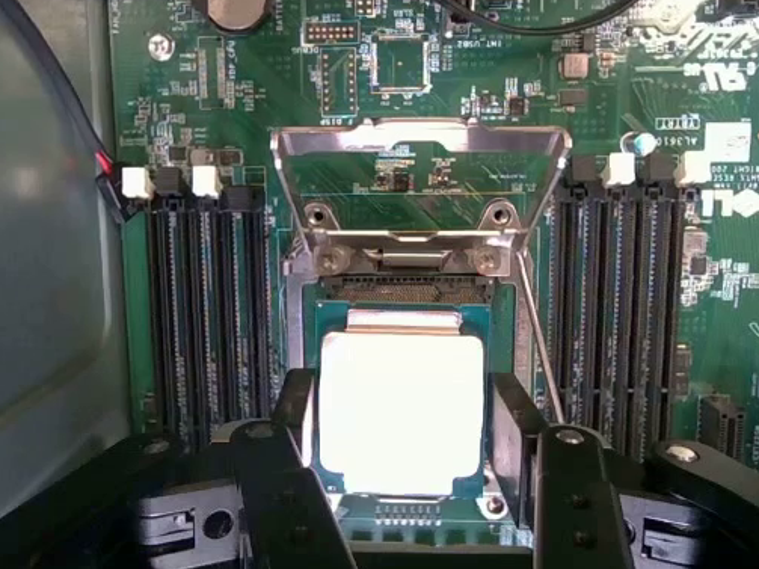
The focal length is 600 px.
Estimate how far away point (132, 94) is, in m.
0.185
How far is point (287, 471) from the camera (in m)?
0.092
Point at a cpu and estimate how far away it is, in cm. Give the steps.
Location: (402, 414)
Endpoints: (401, 334), (401, 495)
Apparent size = 495 - 334 = 161 px
Physical size ≈ 3.8 cm
Distance = focal length × physical size / apparent size = 600 × 3.8 / 161 = 14.2 cm
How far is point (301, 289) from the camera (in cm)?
18.6
